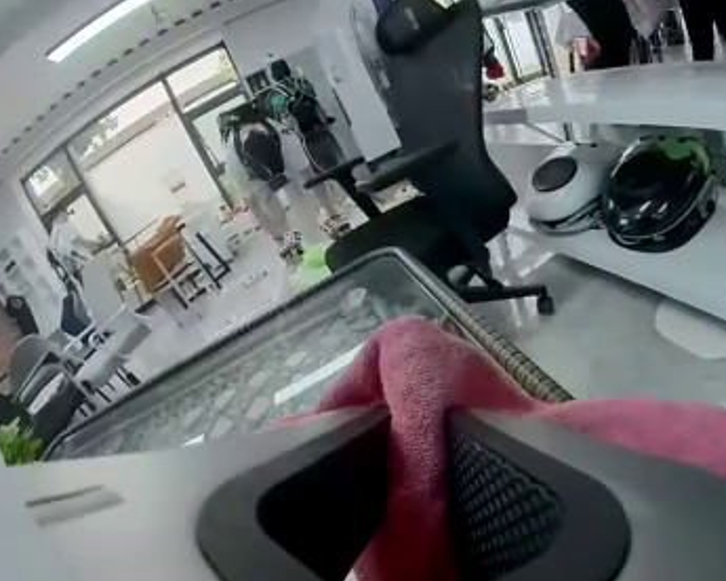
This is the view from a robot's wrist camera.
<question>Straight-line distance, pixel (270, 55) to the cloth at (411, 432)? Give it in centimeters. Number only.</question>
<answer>449.0</answer>
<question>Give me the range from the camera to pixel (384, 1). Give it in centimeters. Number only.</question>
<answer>326.6</answer>
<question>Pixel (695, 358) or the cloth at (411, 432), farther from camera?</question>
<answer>pixel (695, 358)</answer>
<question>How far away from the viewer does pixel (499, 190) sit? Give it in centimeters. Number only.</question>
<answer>76.7</answer>
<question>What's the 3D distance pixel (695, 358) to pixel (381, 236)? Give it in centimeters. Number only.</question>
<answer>98.5</answer>
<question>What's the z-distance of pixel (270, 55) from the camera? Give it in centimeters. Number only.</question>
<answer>330.8</answer>
